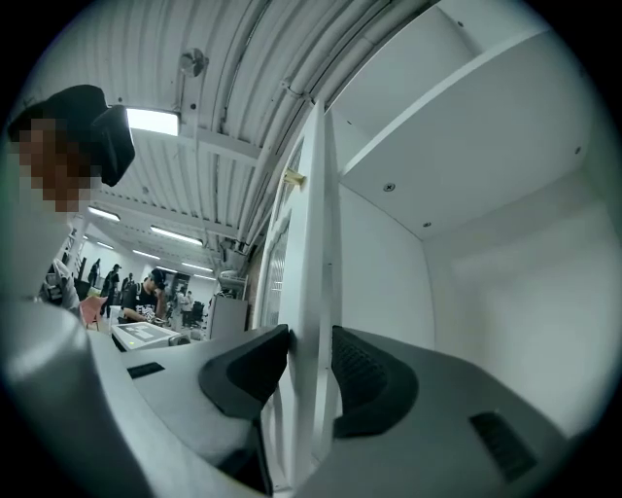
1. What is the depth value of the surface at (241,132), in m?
1.165m.
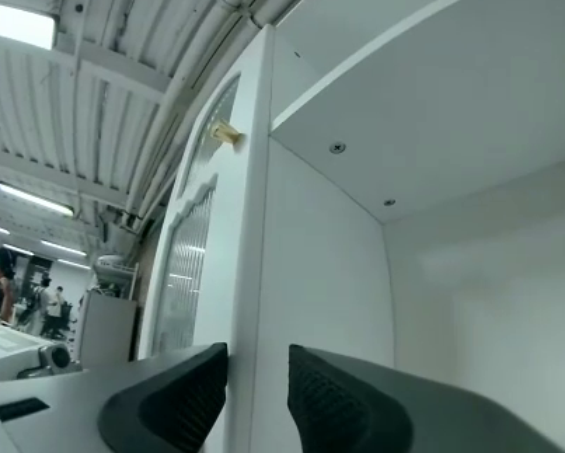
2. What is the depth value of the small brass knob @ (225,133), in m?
0.159m.
